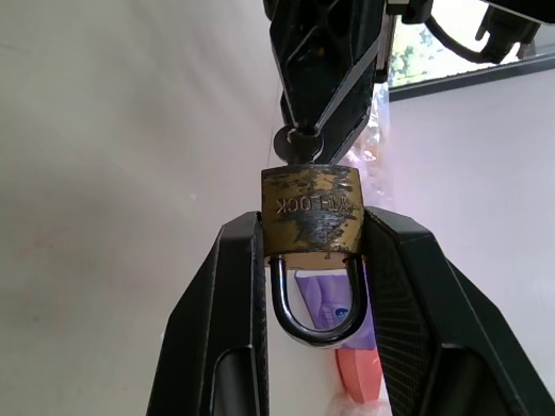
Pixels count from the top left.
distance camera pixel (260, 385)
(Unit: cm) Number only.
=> 6.6
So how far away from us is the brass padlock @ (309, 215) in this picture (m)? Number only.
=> 0.093
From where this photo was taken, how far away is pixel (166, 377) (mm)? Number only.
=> 58
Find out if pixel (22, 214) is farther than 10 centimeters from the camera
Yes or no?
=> yes
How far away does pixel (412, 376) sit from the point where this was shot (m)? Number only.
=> 0.067
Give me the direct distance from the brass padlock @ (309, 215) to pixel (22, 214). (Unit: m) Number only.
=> 0.105
